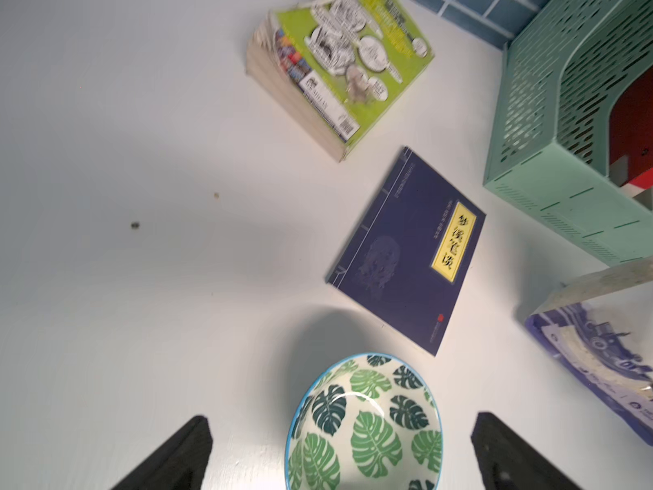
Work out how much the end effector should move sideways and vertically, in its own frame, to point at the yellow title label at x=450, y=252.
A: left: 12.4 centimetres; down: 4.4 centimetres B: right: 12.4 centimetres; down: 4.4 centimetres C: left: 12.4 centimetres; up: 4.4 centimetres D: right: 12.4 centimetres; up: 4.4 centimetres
B

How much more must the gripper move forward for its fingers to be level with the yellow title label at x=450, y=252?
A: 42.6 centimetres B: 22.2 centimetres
B

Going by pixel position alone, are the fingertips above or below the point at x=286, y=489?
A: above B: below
A

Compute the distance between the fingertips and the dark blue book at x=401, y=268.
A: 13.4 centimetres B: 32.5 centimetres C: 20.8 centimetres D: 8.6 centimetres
C

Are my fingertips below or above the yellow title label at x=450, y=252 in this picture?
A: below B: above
A

